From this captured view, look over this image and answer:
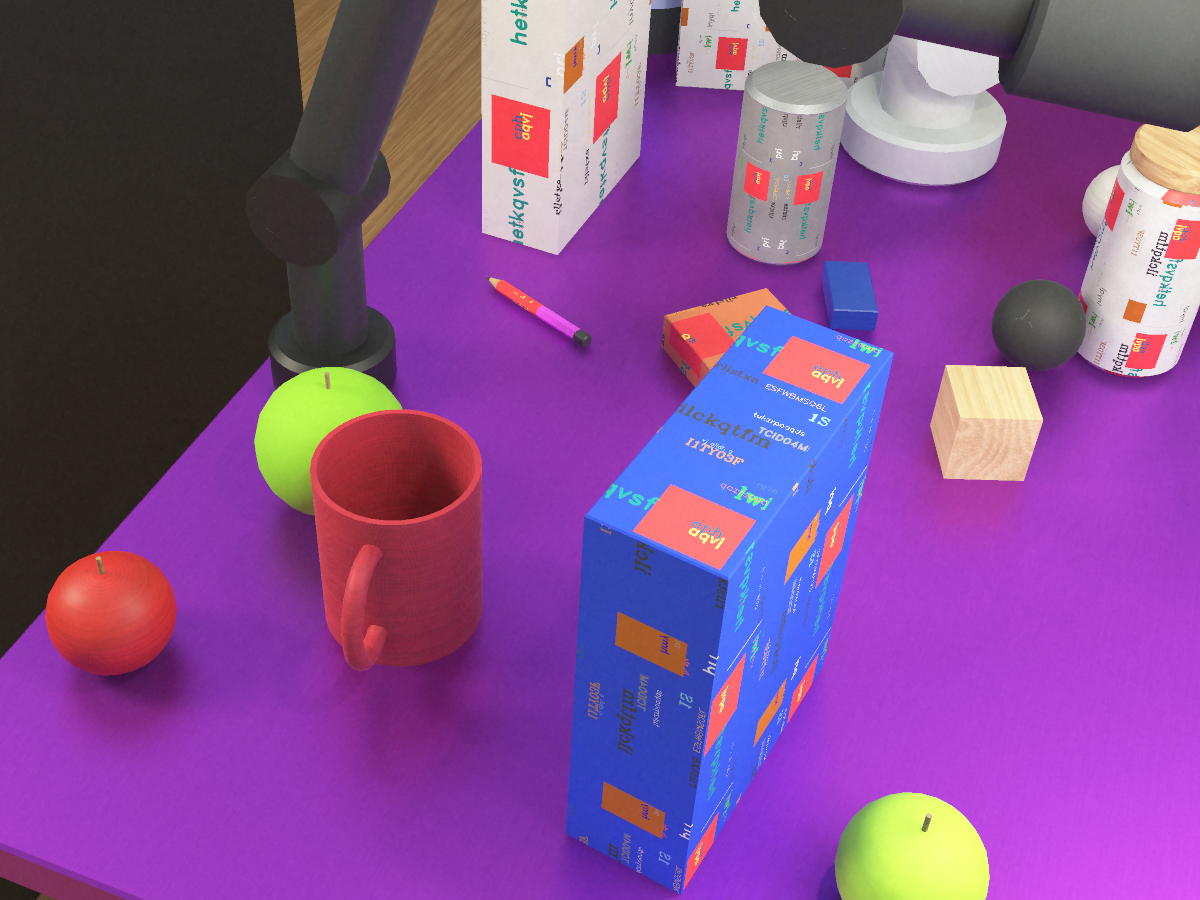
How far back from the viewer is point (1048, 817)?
717mm

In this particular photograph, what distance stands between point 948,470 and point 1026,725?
0.583 ft

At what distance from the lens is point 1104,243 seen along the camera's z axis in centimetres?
92.8

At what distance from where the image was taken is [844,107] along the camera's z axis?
97.5cm

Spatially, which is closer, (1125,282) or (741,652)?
(741,652)

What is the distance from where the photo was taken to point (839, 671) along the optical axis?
2.549 feet

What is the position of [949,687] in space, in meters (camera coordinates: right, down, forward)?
(0.176, 0.120, 0.773)

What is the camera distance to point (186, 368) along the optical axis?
147.4 centimetres

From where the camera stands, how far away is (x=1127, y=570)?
84.0 centimetres

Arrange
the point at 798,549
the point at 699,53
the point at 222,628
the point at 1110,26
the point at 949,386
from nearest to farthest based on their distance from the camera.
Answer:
the point at 1110,26 → the point at 798,549 → the point at 222,628 → the point at 949,386 → the point at 699,53

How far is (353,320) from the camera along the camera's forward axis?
34.68 inches

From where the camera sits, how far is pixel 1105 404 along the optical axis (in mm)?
946

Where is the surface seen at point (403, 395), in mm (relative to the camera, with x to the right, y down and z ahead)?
(-118, -33, 920)

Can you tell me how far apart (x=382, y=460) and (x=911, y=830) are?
1.035 ft

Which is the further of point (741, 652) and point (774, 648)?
point (774, 648)

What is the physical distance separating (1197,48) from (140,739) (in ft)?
1.792

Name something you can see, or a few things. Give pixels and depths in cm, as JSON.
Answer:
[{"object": "pencil", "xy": [541, 312], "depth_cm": 97.6}, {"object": "can", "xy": [785, 161], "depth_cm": 98.0}]

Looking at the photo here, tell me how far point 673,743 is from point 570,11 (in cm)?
49.2
